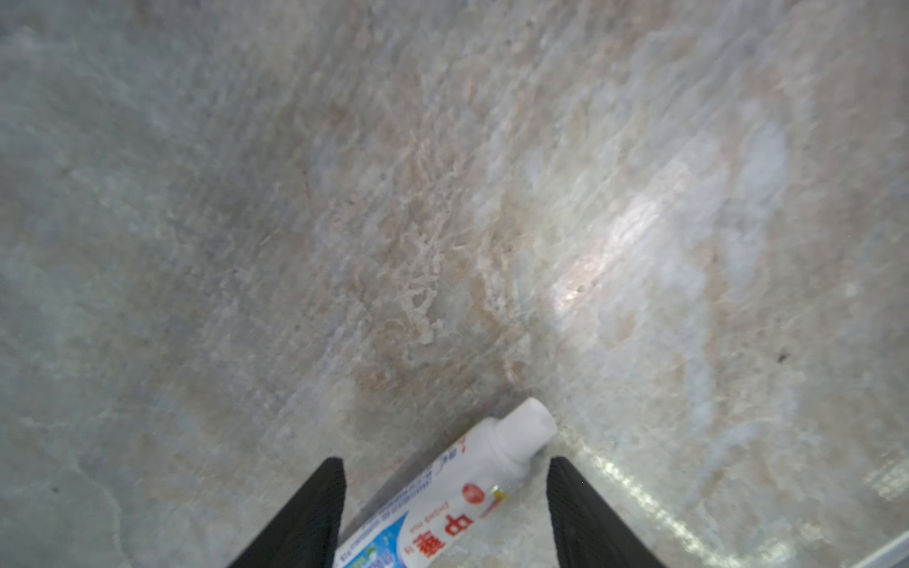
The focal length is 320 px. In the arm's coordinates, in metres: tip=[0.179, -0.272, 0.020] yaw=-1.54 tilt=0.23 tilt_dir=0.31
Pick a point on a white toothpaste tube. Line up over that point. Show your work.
White toothpaste tube: at (458, 492)
Spot straight below the gripper: (448, 468)
Gap right in the picture ≈ 0.004 m
Gap up in the picture ≈ 0.000 m
Picture right, in the arm's axes = (cos(yaw), sin(yaw)) = (cos(-1.54), sin(-1.54)) = (0.031, -1.000)
Picture up, in the arm's axes = (-sin(yaw), cos(yaw)) = (1.000, 0.031)
Move = gap right · picture right + gap up · picture up = 0.004 · (0.031, -1.000) + 0.000 · (1.000, 0.031) = (0.000, -0.004) m
Goal = tip + move = (0.179, -0.272) + (0.000, -0.004) = (0.179, -0.276) m
Distance to move = √(0.000² + (-0.004)²) = 0.004 m
Lined up before the move (within 0.02 m)? 0.004 < 0.02, so yes
